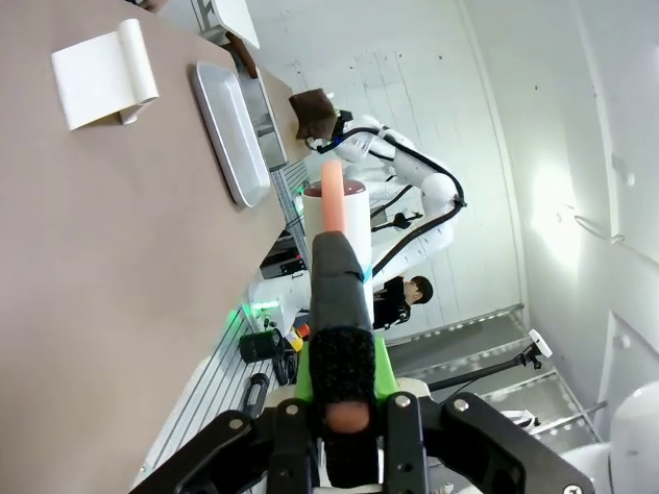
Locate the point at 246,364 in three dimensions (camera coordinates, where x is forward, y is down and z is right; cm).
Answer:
(98.6, 32.1, -23.0)

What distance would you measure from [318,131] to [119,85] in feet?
2.43

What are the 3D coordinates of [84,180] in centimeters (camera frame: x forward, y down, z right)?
(36.1, -7.8, -27.6)

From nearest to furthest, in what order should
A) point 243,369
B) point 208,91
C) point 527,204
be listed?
point 208,91 → point 243,369 → point 527,204

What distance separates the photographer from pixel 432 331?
4.72m

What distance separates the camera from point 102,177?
1.300ft

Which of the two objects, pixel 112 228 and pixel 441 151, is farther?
pixel 441 151

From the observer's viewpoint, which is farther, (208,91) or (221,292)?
(208,91)

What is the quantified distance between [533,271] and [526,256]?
0.732 feet

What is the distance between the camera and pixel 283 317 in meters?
1.12

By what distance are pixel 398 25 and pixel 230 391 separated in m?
4.11

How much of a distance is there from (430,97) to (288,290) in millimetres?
3545

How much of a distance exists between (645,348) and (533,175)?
6.529 ft

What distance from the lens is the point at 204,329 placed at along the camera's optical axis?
1.813 ft

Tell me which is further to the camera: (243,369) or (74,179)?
(243,369)

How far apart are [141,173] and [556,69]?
111.95 inches

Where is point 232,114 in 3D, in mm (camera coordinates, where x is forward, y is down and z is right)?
(974, -368, -268)

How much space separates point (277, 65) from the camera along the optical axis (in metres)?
4.01

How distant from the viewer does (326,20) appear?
147.79 inches

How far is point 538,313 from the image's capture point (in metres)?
3.81

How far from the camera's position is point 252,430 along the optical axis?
0.314ft

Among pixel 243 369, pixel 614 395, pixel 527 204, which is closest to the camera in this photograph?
pixel 243 369

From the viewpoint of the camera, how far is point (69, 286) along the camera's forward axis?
1.011ft
